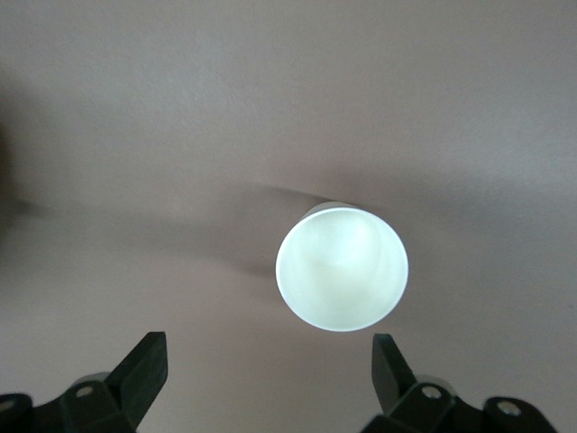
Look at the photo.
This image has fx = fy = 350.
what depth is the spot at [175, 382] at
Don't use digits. Three hundred twenty-five millimetres.
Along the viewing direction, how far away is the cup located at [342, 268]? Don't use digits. Two hundred eighty-one millimetres.
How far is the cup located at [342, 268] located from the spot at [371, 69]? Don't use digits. One hundred fifty-three millimetres.
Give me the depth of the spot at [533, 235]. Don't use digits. Two hundred eighty-one millimetres.
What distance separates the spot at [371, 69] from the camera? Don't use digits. Two hundred fifty-seven millimetres.
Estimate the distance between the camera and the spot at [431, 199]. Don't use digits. Two hundred seventy-eight millimetres.
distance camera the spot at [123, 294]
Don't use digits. Three hundred six millimetres.
